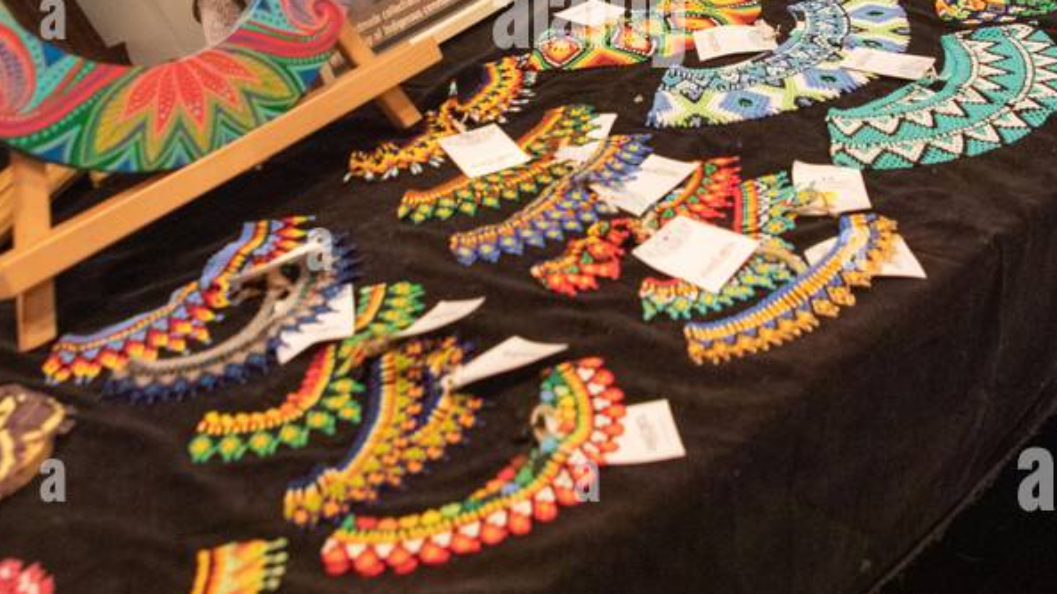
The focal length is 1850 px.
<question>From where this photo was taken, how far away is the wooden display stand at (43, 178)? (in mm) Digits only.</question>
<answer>1270</answer>
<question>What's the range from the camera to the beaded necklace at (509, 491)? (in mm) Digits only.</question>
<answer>1103</answer>
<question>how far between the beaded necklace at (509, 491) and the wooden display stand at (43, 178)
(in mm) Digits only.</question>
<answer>408</answer>
